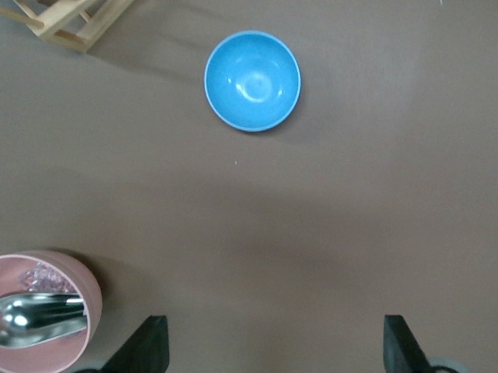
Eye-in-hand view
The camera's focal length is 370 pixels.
The distance from the camera to the blue bowl at pixel (252, 72) is 21.3 in.
In reality, the blue bowl at pixel (252, 72) is 5.3 in wide.
